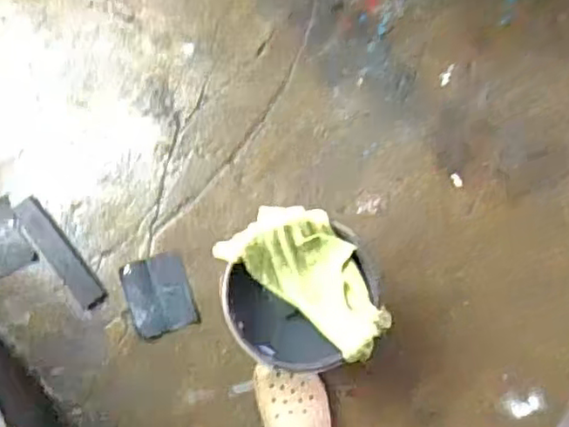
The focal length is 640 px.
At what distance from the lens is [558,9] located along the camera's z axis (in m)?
1.322

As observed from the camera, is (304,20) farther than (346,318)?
Yes

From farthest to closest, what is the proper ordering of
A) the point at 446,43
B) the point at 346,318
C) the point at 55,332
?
the point at 446,43 → the point at 55,332 → the point at 346,318

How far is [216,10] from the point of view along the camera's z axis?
1.268 metres

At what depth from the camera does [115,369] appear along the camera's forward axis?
1156mm

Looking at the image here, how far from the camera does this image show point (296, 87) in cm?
125.5

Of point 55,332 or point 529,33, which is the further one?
point 529,33

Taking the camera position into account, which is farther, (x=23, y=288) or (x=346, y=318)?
(x=23, y=288)

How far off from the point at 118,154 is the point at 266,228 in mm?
430

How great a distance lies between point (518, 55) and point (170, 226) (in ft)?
2.542

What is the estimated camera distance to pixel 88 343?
3.816 feet

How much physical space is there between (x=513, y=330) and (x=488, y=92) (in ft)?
1.578

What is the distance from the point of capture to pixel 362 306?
3.093ft

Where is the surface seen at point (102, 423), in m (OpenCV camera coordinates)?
(-0.324, 0.374, 1.138)

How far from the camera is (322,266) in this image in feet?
3.216

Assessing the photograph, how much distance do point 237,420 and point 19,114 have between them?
2.346 ft

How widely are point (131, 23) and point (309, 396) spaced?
0.786 metres

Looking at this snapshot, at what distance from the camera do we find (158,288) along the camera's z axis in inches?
46.47

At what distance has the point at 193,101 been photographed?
1243 mm

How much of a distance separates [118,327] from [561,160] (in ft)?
2.979

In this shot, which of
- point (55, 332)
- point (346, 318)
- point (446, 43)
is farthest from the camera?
point (446, 43)

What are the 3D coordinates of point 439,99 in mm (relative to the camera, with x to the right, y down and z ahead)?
(302, -222, 1262)

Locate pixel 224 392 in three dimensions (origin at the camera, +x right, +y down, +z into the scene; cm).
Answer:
(-10.9, 32.5, 116.8)
